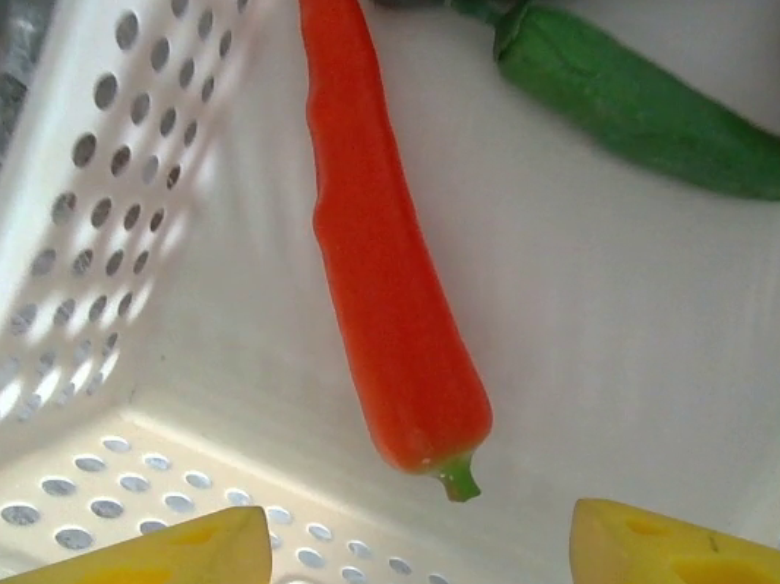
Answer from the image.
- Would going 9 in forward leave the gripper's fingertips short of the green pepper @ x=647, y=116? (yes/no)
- no
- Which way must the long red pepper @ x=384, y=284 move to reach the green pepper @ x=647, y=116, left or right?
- right
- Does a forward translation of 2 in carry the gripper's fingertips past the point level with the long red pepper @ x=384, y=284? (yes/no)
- no
